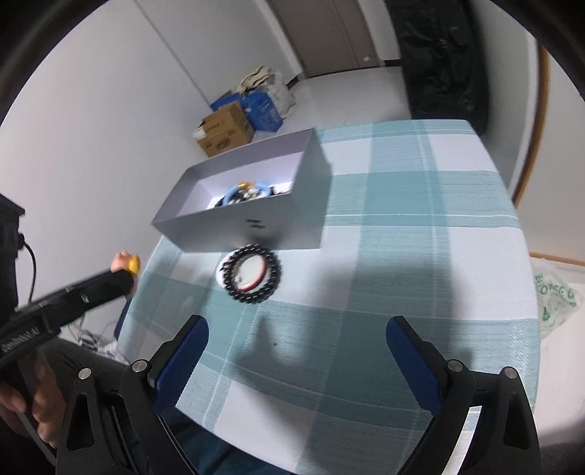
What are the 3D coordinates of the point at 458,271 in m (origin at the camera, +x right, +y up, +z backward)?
(0.112, -0.013, -0.129)

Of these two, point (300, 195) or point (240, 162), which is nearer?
point (300, 195)

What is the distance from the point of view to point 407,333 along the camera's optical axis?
86 millimetres

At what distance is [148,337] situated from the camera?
0.208 m

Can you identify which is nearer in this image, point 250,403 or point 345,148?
point 250,403

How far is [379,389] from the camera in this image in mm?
112

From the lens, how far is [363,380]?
0.390ft

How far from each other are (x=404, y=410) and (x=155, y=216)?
291mm

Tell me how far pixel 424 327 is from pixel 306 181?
5.23 inches

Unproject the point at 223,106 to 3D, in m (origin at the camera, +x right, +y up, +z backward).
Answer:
(-0.444, 0.870, -1.076)

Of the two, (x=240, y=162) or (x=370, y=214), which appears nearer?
(x=370, y=214)

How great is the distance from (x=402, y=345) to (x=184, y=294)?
21.7 cm

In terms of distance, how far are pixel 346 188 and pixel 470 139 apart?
17.4 cm

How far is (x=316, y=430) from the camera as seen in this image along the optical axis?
110mm

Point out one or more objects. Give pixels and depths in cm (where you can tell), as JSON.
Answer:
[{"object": "charm", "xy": [135, 264], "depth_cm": 12.5}, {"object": "black bead bracelet", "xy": [275, 272]}, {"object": "white round dish", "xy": [249, 272], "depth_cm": 19.3}, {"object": "plastic bag", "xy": [555, 293]}, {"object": "box", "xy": [238, 225], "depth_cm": 18.2}]

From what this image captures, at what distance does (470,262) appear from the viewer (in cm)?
12.7

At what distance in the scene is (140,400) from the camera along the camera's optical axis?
4.5 centimetres

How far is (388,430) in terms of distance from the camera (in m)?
0.094
